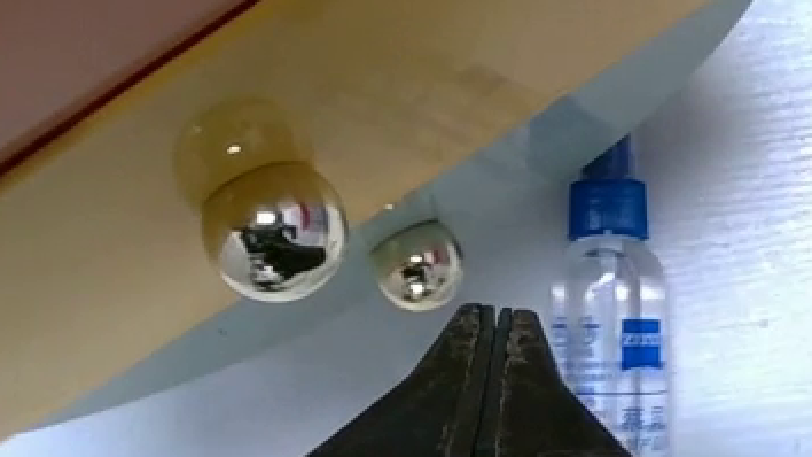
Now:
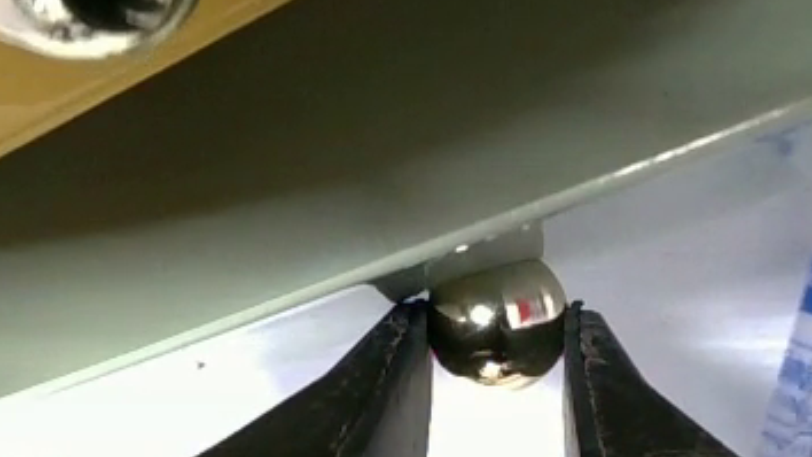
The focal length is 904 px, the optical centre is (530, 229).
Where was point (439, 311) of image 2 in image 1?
moved
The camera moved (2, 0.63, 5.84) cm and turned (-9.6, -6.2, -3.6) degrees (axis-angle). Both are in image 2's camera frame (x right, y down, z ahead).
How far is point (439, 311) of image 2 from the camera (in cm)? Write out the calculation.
In image 1: it moved, so can't triangulate
Estimated depth: about 14.0 cm
